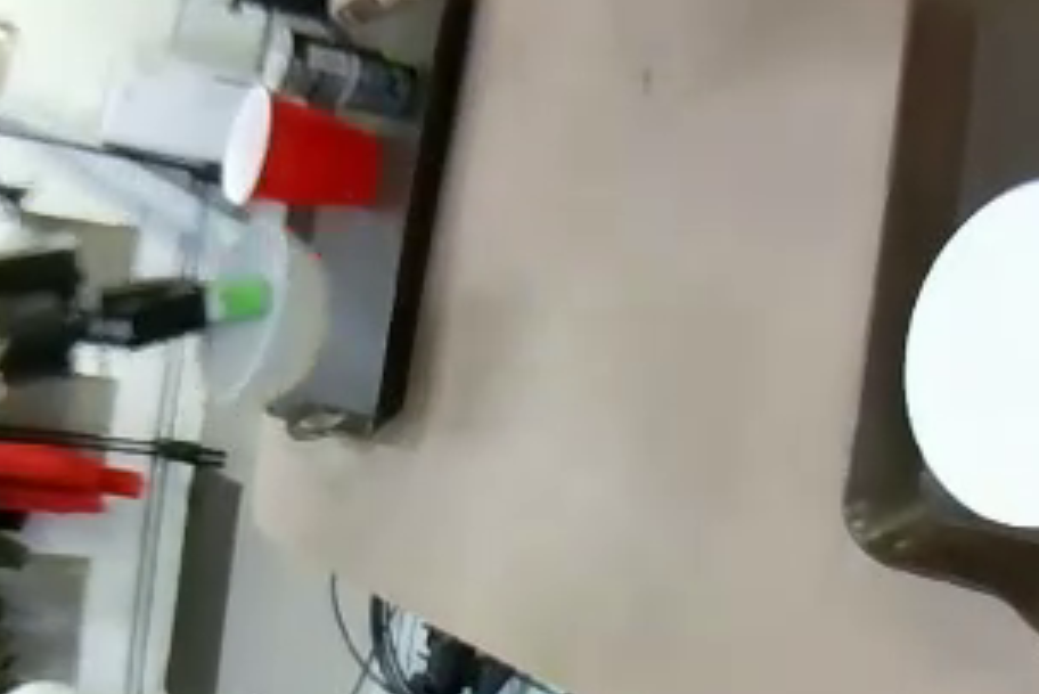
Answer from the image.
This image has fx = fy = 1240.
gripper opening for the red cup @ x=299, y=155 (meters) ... 0.081
